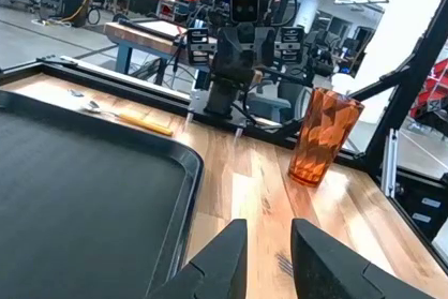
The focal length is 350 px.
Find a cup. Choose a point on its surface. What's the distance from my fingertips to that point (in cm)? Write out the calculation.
Where the fingertips would meet: at (273, 236), depth ≈ 11.0 cm
Cup: at (332, 113), depth ≈ 57.4 cm
Ahead = object depth - fingertip depth = 57.4 - 11.0 = 46.4 cm
Right of the fingertips ≈ 14.1 cm
Down from the fingertips ≈ -12.3 cm
Distance = √(ahead² + right² + down²) = √(46.4² + 14.1² + (-12.3)²) = 50.0 cm
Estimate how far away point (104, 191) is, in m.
0.403
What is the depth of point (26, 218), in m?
0.324
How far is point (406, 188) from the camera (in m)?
0.806
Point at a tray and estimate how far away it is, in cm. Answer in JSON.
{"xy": [47, 193], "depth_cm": 36.6}
